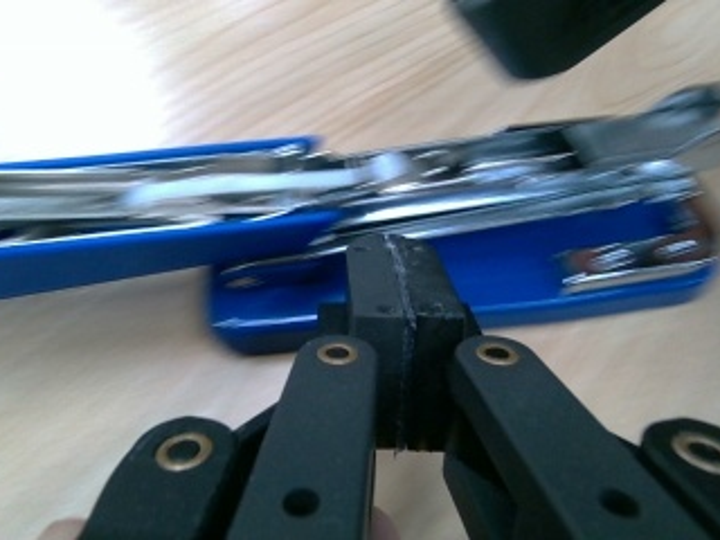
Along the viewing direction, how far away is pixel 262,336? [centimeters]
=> 11.2
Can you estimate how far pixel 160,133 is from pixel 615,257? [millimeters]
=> 139
